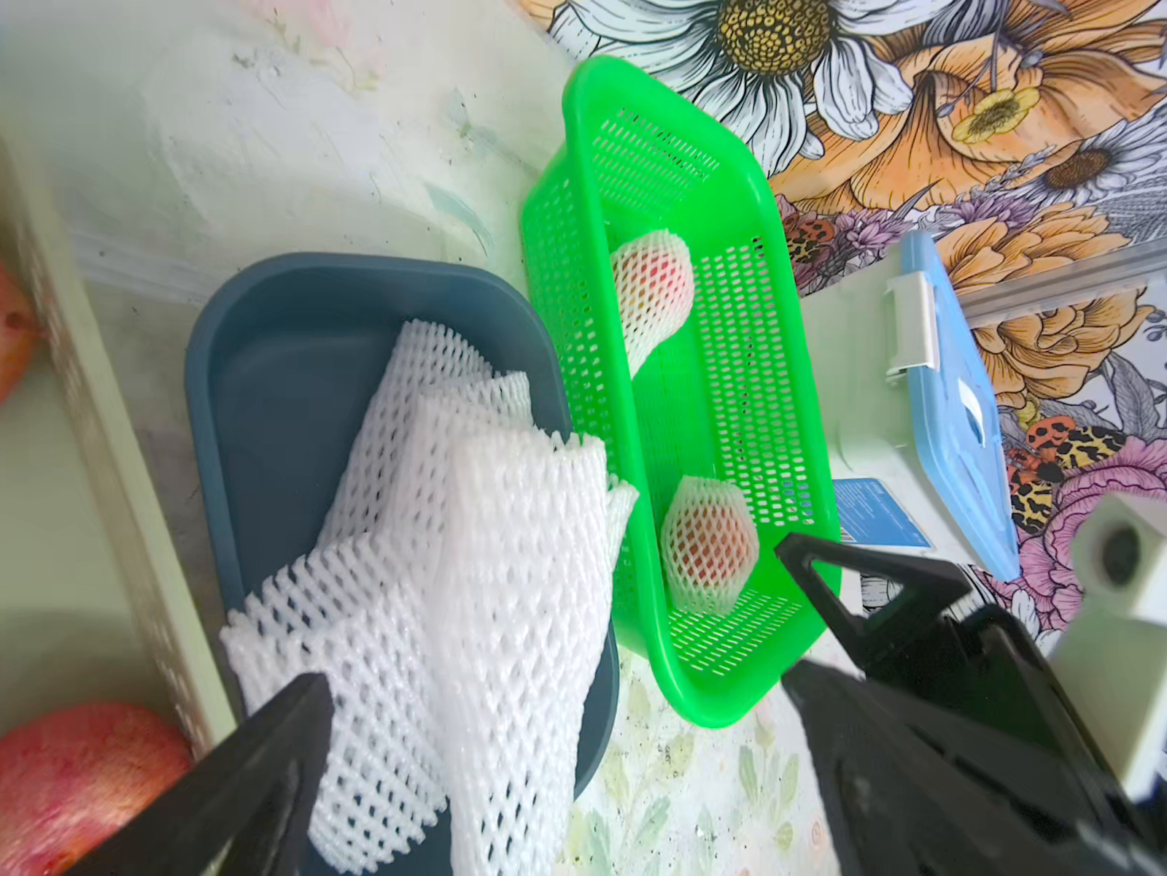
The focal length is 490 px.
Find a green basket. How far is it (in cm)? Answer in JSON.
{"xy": [713, 412], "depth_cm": 47.7}
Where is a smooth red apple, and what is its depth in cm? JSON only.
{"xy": [76, 771], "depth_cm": 13.5}
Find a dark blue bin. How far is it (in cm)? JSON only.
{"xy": [295, 333], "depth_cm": 23.3}
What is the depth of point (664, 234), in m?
0.377
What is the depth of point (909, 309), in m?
0.422
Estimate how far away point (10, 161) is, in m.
0.126
